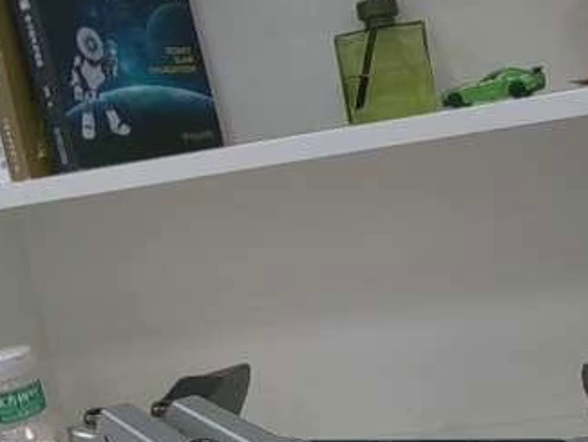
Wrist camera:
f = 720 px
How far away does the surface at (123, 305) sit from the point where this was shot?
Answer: Looks like 33.1 in.
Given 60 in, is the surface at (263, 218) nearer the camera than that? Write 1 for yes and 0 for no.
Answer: 1
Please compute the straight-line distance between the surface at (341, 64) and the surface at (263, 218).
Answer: Roughly 7.5 in.
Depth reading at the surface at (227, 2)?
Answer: Around 29.6 in.
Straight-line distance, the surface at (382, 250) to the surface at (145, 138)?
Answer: About 10.5 in.
